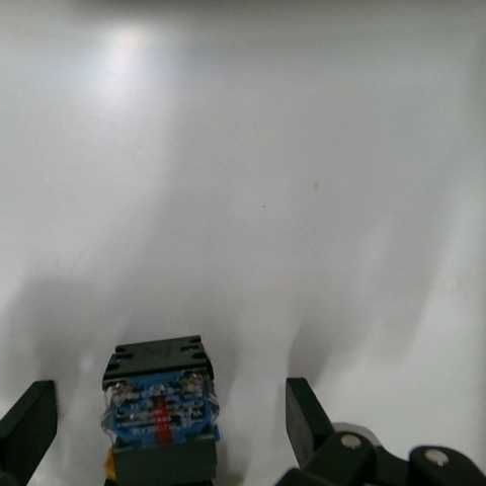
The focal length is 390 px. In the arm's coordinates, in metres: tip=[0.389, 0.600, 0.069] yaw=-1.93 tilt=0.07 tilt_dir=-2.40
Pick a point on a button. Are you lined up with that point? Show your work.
Button: at (161, 410)
Spot straight below the gripper: (170, 387)
Offset right in the image: about -0.002 m
Offset up in the image: about 0.012 m, after correcting for the viewing angle (in raw pixels, the point is below the landing spot)
Image right, in the arm's axes = (cos(yaw), sin(yaw)) = (cos(-1.93), sin(-1.93)) = (-0.352, -0.936)
Image up, in the arm's axes = (-sin(yaw), cos(yaw)) = (0.936, -0.352)
Move = offset right * image right + offset up * image up = -0.002 * (-0.352, -0.936) + 0.012 * (0.936, -0.352) = (0.012, -0.002) m
New position = tip + move = (0.389, 0.600) + (0.012, -0.002) = (0.401, 0.598) m
Distance to move = sqrt(0.012^2 + (-0.002)^2) = 0.012 m
Lined up (within 0.02 m)? 0.012 < 0.02, so yes
